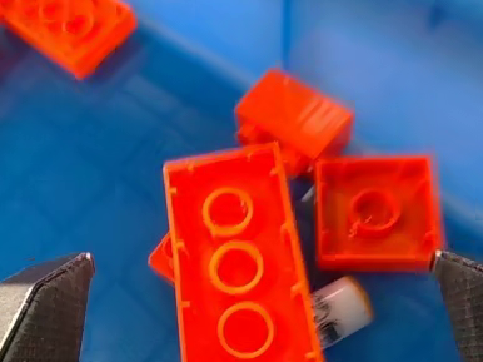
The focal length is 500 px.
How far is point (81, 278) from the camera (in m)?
0.097
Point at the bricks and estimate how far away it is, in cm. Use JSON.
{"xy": [240, 271], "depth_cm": 12.9}
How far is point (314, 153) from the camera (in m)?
0.143
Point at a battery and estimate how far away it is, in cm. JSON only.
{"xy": [340, 310], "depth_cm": 13.3}
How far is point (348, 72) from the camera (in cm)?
16.3
